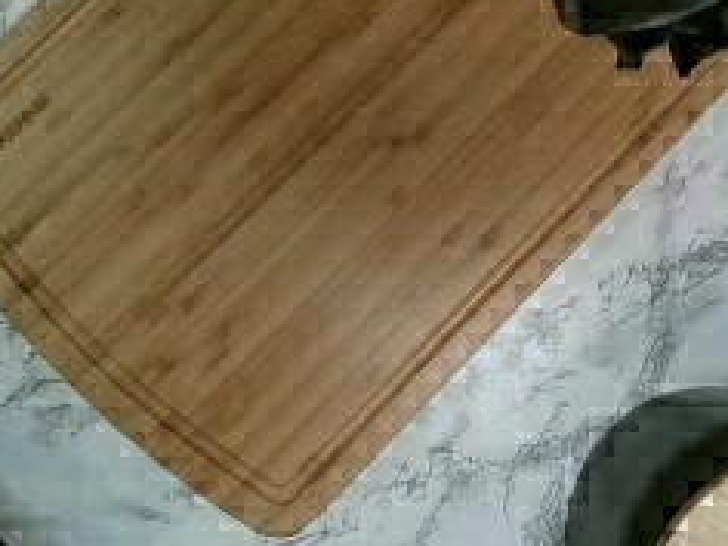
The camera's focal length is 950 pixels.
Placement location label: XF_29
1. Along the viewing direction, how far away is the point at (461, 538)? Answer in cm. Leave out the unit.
50.8
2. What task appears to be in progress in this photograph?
No specific task can be determined, as nothing is visibly being handled in the scene.
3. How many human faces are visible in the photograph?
There are no human faces visible in the photograph.
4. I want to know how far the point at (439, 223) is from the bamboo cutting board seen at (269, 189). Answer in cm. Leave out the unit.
9.1
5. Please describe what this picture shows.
A wooden cutting board with a groove along its edge rests on a white, grey-veined marble-patterned surface, with a dark object at the upper right and part of a dark, rounded object with a beige interior area at the lower right.
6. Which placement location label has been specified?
The specified placement location label is XF_29.
